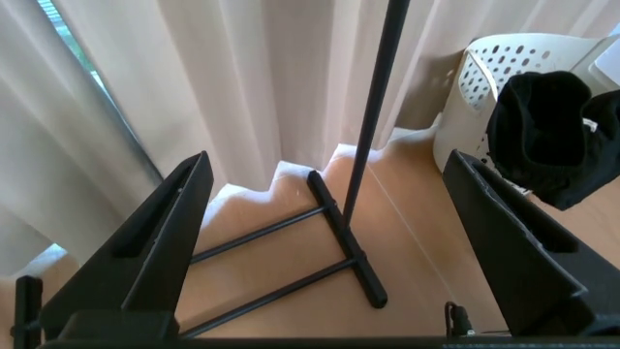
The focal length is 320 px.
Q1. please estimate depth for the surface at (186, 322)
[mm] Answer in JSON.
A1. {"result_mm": 734}

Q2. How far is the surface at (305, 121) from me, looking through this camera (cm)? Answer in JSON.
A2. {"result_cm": 78}

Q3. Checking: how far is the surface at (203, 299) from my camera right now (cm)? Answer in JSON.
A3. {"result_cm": 77}

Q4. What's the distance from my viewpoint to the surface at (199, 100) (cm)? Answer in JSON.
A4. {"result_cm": 63}

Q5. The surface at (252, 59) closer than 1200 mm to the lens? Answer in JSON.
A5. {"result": true}

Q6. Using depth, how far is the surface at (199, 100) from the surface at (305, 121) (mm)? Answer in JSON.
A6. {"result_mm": 260}

